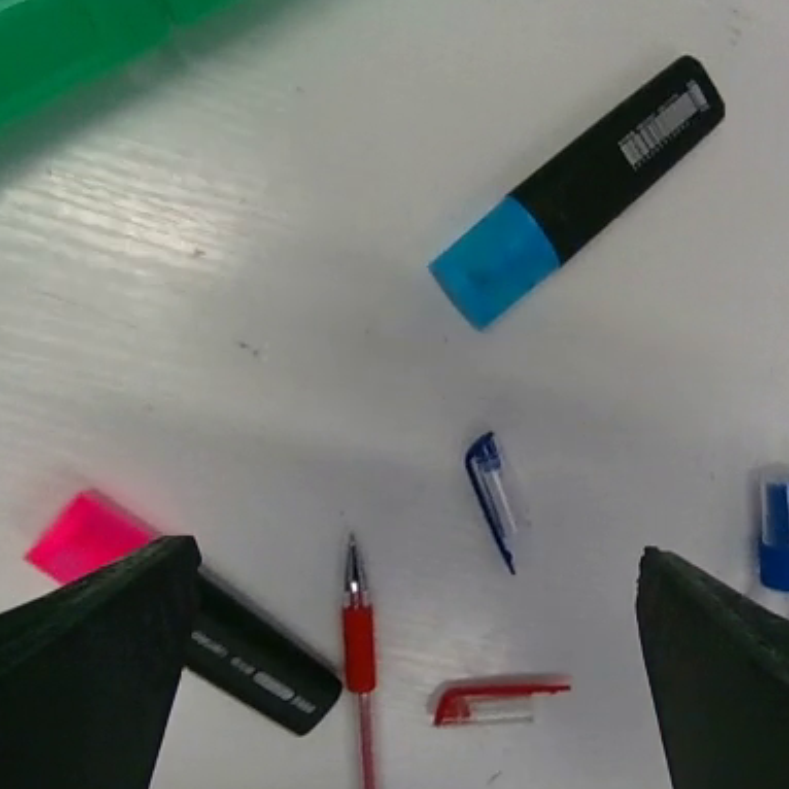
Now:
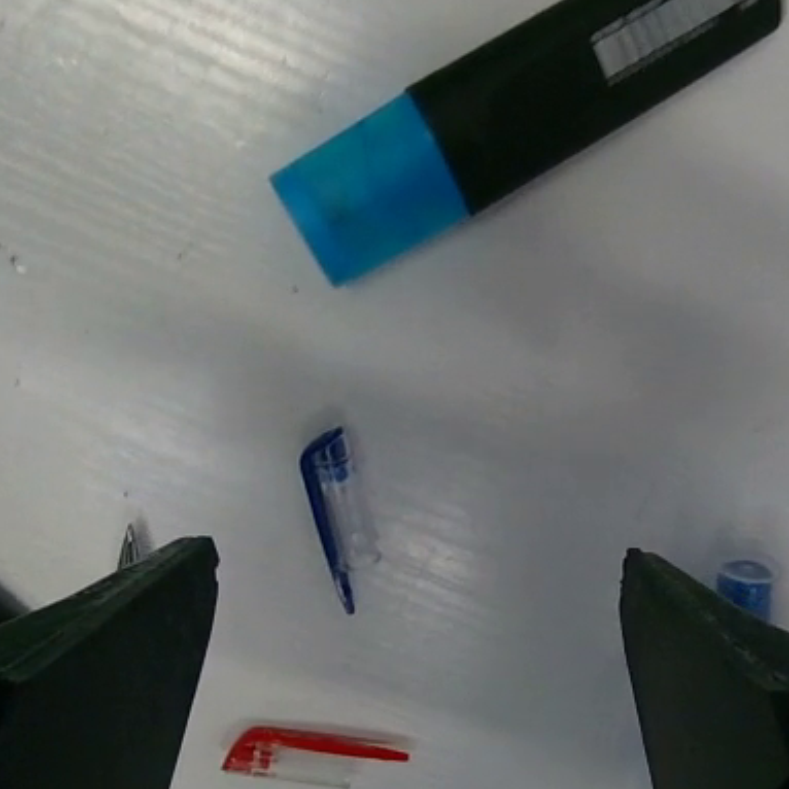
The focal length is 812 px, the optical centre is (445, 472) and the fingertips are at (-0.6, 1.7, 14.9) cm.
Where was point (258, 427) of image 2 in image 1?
[431, 440]
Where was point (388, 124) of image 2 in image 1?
[505, 215]
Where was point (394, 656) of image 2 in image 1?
[549, 601]
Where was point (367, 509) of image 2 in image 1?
[517, 488]
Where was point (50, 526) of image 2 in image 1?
[287, 547]
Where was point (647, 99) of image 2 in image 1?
[655, 174]
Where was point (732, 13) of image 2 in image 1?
[696, 116]
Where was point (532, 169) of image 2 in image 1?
[594, 230]
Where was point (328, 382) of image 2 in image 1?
[478, 397]
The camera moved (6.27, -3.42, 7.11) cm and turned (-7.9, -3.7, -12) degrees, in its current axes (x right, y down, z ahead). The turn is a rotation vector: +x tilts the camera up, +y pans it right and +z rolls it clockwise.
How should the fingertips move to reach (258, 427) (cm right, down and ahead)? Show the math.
Same point in image 1: (431, 440)
Lens distortion: small
Without the rotation = (431, 440) rotated by (7.9, 3.7, 12) degrees = (502, 330)
Disparity in x = 502 − 258 = 244 px
Pixels from centre = 502 − 445 = 57 px
Depth = (focal length × move right − pixels from centre × move ahead) ÷ disparity = (812 × 6.27 − 57 × 7.11) ÷ 244 = (5091.24 − 405.27) ÷ 244 = 4685.97 ÷ 244 = 19.2 cm
Right of the camera = (x − centre x) × depth ÷ focal length = (258 − 445) × 19.2 ÷ 812 = -4.4 cm
Down from the camera = (y − centre y) × depth ÷ focal length = (427 − 472) × 19.2 ÷ 812 = -1.1 cm
From the fingertips = (right, down, depth) − fingertips = (-4.4, -1.1, 19.2) − (-0.6, 1.7, 14.9) = (-3.8, -2.8, 4.3) cm
Between the fingers? no
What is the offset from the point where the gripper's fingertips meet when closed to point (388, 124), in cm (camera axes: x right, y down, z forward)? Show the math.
Same point in image 1: (505, 215)
Lens distortion: small
Without the rotation = (505, 215) rotated by (7.9, 3.7, 12) degrees = (630, 108)
Disparity in x = 630 − 388 = 242 px
Pixels from centre = 630 − 445 = 185 px
Depth = (focal length × move right − pixels from centre × move ahead) ÷ disparity = (812 × 6.27 − 185 × 7.11) ÷ 242 = (5091.24 − 1315.35) ÷ 242 = 3775.89 ÷ 242 = 15.6 cm
Right of the camera = (x − centre x) × depth ÷ focal length = (388 − 445) × 15.6 ÷ 812 = -1.1 cm
Down from the camera = (y − centre y) × depth ÷ focal length = (124 − 472) × 15.6 ÷ 812 = -6.7 cm
From the fingertips = (right, down, depth) − fingertips = (-1.1, -6.7, 15.6) − (-0.6, 1.7, 14.9) = (-0.5, -8.4, 0.7) cm
Between the fingers? no
